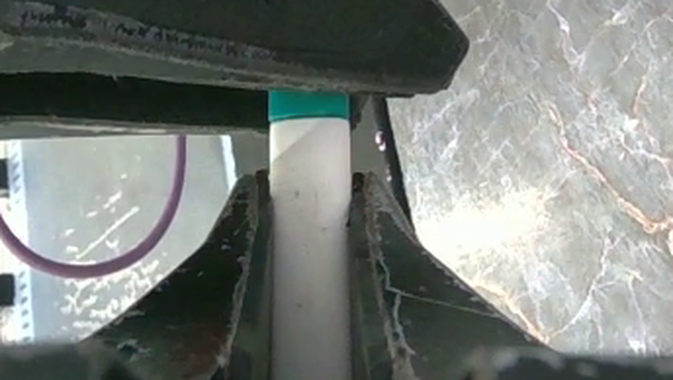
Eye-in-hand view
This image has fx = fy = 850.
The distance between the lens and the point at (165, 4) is 10.8 centimetres.
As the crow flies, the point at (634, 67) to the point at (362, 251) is 19.4 centimetres.
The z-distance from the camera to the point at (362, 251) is 10.6 centimetres.
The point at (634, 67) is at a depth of 27.0 centimetres.
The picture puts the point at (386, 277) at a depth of 9.8 centimetres.
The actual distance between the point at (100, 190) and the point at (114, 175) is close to 2.7 centimetres.
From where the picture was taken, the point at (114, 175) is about 58.9 centimetres away.
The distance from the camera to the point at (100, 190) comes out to 60.9 centimetres.
